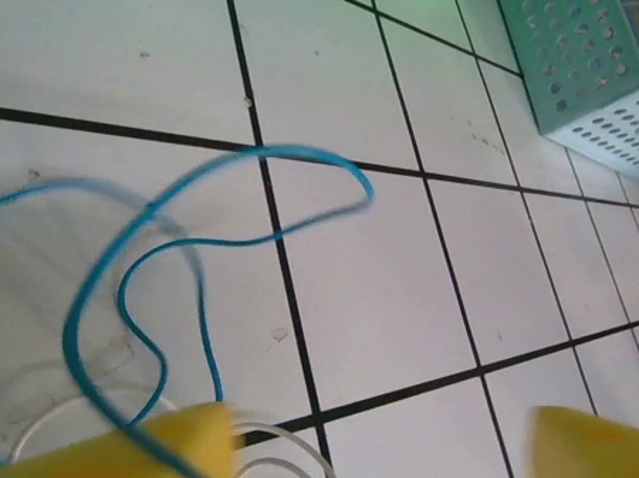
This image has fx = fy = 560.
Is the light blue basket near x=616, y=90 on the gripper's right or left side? right
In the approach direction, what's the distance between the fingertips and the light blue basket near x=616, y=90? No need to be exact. about 303 millimeters
